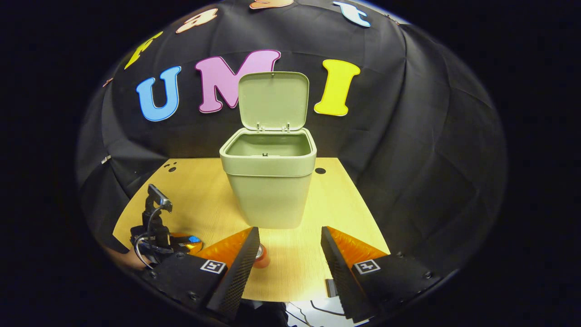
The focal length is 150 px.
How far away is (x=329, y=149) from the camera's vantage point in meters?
0.735

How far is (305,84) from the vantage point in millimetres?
319

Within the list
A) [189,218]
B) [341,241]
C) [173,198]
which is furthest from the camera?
[173,198]

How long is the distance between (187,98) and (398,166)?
103.6cm

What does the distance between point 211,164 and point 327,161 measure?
62.0cm

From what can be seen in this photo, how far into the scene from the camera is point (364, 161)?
0.745 meters

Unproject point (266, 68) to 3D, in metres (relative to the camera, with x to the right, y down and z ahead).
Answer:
(-0.090, -0.417, 0.409)

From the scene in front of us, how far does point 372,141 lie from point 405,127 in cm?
20.8

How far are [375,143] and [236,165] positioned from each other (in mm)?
681

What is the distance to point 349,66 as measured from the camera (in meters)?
0.394

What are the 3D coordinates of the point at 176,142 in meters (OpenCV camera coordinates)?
(-0.637, -0.166, 0.618)

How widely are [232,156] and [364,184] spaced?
2.544 ft

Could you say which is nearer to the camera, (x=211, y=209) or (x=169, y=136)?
(x=211, y=209)

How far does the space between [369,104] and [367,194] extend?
56.6 centimetres

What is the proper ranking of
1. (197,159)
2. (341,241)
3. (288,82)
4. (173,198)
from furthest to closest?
(197,159) > (173,198) > (288,82) > (341,241)

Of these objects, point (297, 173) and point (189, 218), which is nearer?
point (297, 173)

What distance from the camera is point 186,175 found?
2.022 feet

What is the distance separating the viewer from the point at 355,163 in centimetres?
77.3

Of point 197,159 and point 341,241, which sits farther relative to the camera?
point 197,159

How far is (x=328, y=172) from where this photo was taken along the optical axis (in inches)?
26.32

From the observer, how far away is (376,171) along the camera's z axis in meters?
0.694

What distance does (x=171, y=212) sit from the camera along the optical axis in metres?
0.403

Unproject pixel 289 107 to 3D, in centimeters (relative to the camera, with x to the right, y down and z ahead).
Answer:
(-0.3, -19.2, 36.9)
